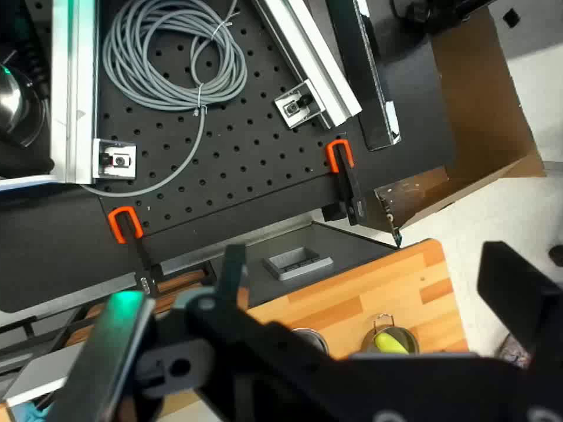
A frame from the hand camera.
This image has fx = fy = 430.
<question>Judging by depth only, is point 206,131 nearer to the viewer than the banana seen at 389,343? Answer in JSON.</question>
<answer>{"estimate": true}</answer>
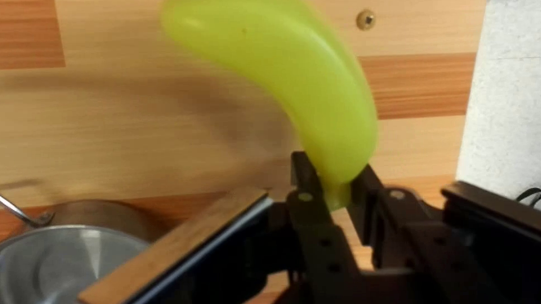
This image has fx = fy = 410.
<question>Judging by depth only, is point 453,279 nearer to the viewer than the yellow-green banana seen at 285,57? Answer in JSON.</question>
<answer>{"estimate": true}</answer>
